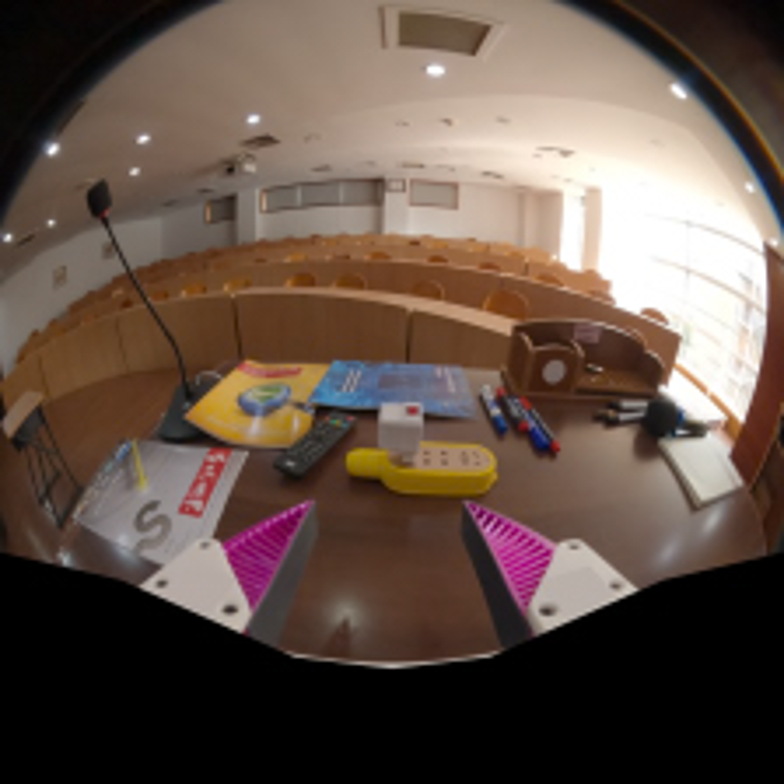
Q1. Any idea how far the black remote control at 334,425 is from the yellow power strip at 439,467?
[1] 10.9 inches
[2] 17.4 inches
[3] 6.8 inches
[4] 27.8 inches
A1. 3

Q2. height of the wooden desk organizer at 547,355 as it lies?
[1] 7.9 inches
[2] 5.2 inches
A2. 2

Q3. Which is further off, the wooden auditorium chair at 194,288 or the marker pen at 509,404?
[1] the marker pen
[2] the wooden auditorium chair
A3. 2

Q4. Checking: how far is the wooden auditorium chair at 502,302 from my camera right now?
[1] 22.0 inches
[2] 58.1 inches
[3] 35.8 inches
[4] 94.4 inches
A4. 4

